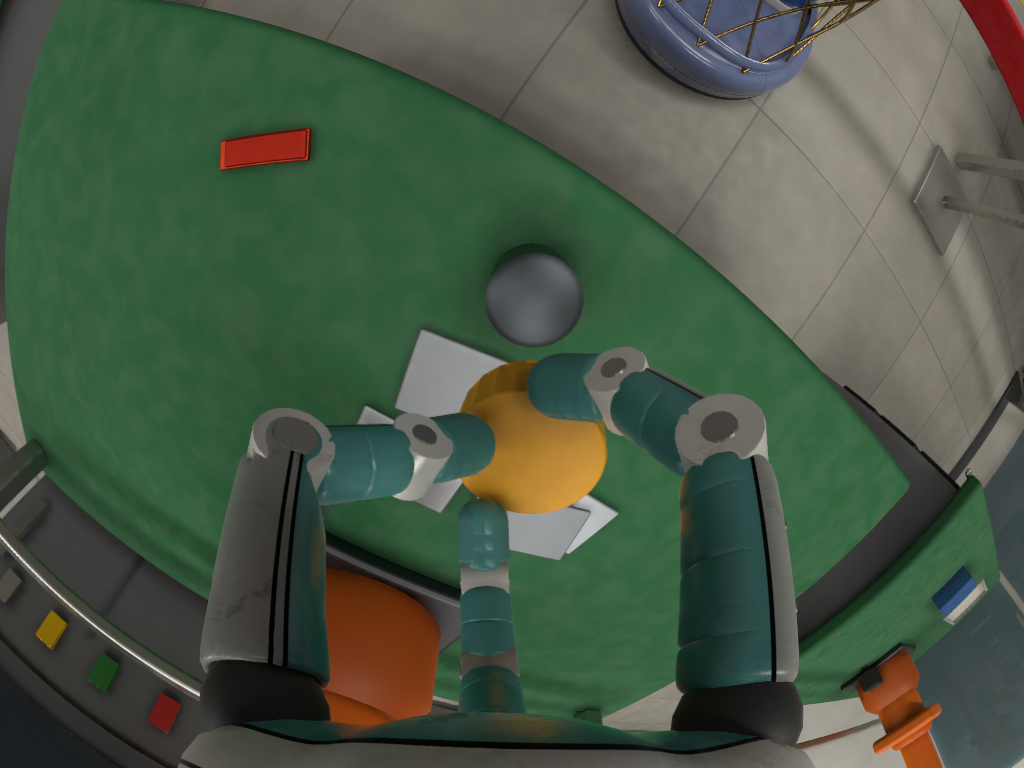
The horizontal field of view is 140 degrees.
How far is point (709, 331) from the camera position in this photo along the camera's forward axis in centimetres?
36.5

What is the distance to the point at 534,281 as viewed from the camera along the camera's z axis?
0.29 metres

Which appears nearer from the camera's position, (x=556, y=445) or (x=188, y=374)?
(x=556, y=445)

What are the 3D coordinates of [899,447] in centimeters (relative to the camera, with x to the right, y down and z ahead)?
(107.8, 17.7, 80.5)

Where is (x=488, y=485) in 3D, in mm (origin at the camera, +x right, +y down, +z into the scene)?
(-8, 35, 143)

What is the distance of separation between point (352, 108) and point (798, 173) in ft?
4.41

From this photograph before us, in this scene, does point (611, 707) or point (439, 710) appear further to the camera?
point (439, 710)

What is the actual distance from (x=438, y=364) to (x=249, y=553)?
33.1cm

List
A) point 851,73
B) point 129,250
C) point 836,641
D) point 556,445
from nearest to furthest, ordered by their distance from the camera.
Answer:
point 556,445 → point 129,250 → point 836,641 → point 851,73

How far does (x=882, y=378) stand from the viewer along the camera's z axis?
131.5 centimetres

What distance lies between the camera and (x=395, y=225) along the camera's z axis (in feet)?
1.07

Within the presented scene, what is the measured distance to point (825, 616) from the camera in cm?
77.9

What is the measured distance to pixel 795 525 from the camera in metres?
0.49

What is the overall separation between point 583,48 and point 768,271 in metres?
0.89

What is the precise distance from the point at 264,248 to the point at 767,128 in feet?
4.44

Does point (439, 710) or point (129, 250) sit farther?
point (439, 710)

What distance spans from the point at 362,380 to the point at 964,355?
2.63 meters

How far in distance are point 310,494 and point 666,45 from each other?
3.828ft

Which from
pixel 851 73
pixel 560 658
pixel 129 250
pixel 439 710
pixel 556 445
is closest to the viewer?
pixel 556 445

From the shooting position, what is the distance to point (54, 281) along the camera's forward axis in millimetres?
325

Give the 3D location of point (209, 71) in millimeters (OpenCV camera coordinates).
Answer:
(-289, -299, 246)

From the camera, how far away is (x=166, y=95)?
0.25 metres

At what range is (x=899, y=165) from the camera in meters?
0.93
